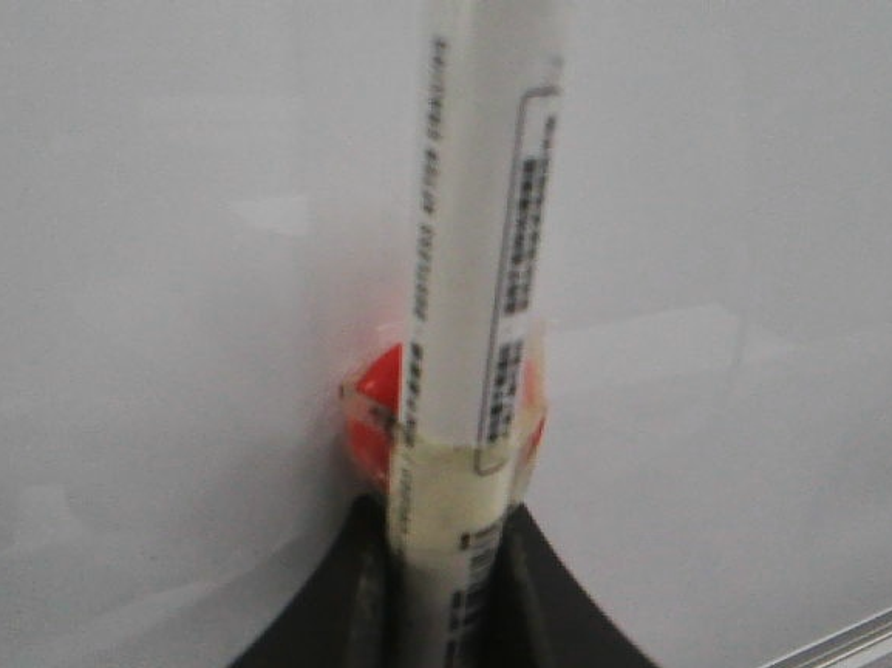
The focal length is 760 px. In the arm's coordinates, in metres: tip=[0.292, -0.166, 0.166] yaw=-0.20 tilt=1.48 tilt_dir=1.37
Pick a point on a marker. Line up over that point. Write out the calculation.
Marker: pixel (493, 50)
Where the gripper would land: (438, 556)
Offset right in the picture ≈ 0.006 m
Offset up in the picture ≈ -0.007 m (measured parallel to the ground, though from here the point appears above the landing spot)
Picture right, in the arm's axes = (cos(yaw), sin(yaw)) = (cos(-0.20), sin(-0.20)) = (0.980, -0.199)
Picture up, in the arm's axes = (-sin(yaw), cos(yaw)) = (0.199, 0.980)
Move = offset right * picture right + offset up * picture up = 0.006 * (0.980, -0.199) + (-0.007) * (0.199, 0.980) = (0.004, -0.008) m
Target = tip + move = (0.292, -0.166) + (0.004, -0.008) = (0.296, -0.174) m
Distance to move = sqrt(0.004^2 + (-0.008)^2) = 0.009 m
Lined up to begin with (within 0.02 m)? 0.009 < 0.02, so yes
